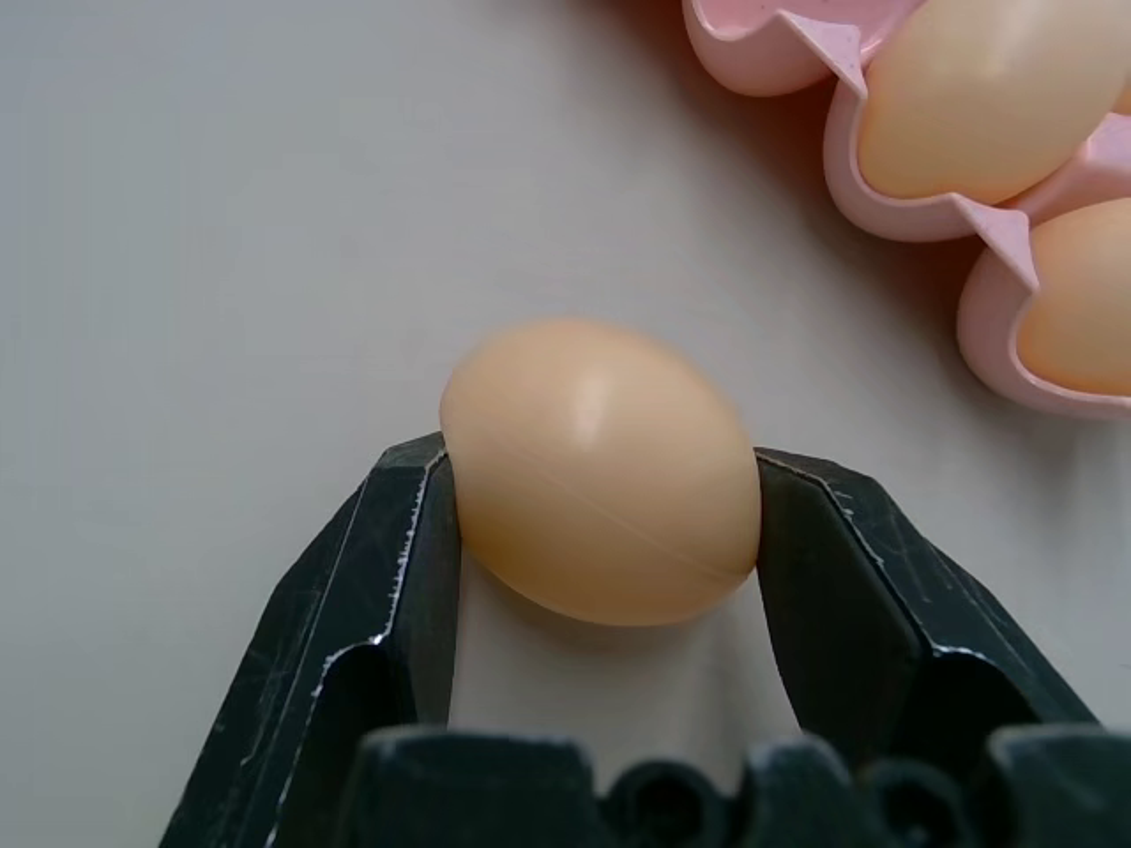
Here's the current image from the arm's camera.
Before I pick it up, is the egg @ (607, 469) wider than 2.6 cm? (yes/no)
yes

